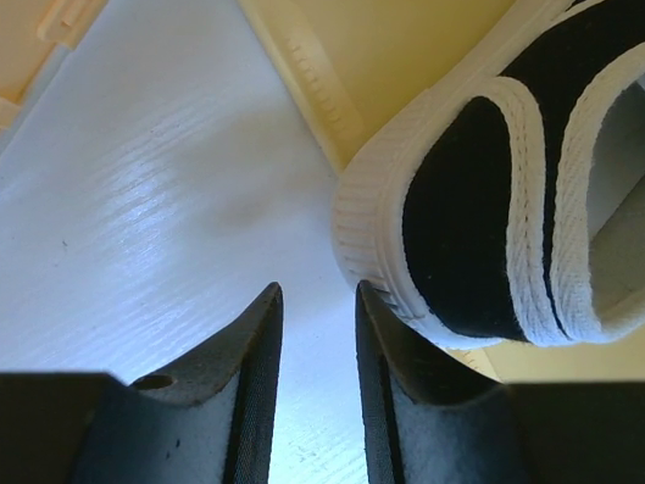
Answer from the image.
The sneaker at <496, 218> and the point at <528, 352> sit about 11 cm from each other.
Along the camera's viewing axis, the sneaker at <496, 218> is 12 cm out.
The camera sees the point at <395, 351> at a depth of 9 cm.
Between the point at <423, 476> and the point at <376, 76>, the one closer to the camera is the point at <423, 476>.
